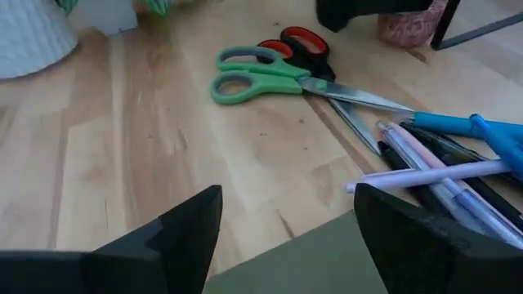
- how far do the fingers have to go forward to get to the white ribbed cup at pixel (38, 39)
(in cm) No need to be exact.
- Estimated 24 centimeters.
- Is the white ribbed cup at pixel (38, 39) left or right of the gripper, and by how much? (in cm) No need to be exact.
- 28 centimeters left, roughly.
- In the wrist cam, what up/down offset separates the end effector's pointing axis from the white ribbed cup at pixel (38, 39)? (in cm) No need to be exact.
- It's 7 centimeters up.
